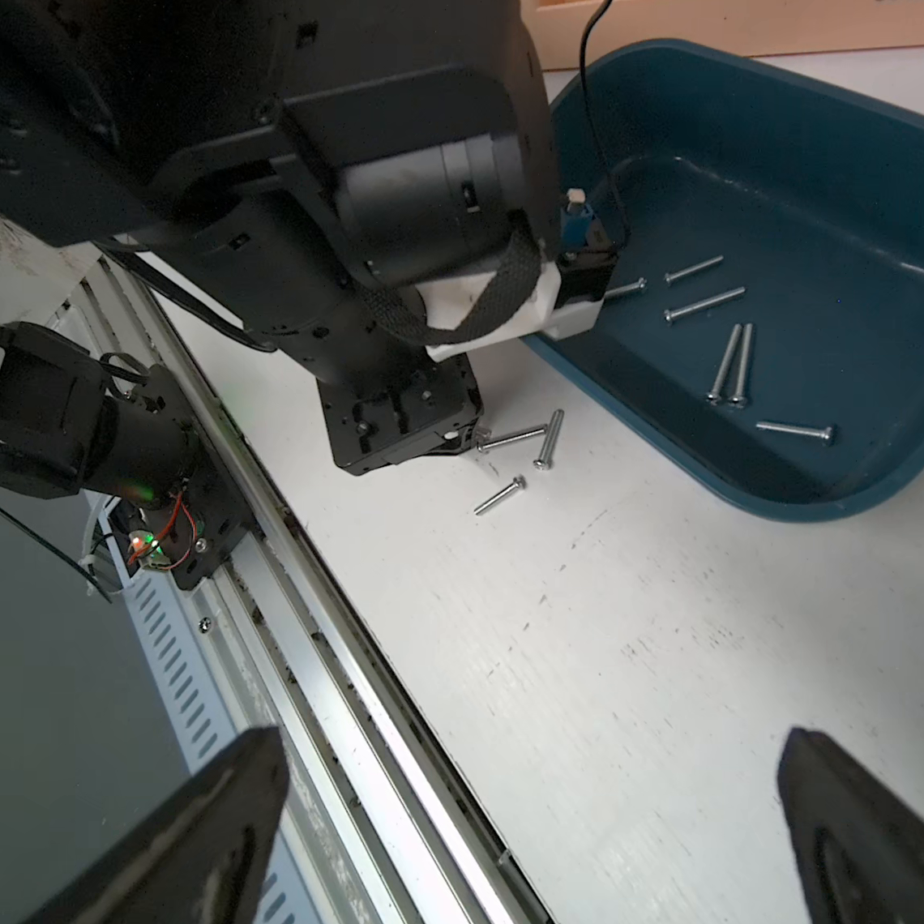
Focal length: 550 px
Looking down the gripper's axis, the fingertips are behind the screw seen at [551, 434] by 0.225m.
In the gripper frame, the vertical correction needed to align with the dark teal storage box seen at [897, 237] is 0.055m up.
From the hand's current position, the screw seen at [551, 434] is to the right.
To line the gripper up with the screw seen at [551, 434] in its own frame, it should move 0.017m right and 0.046m down.
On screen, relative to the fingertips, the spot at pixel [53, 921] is lower.
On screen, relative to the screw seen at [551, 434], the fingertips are lower.
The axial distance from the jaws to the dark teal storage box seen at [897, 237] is 0.221m.
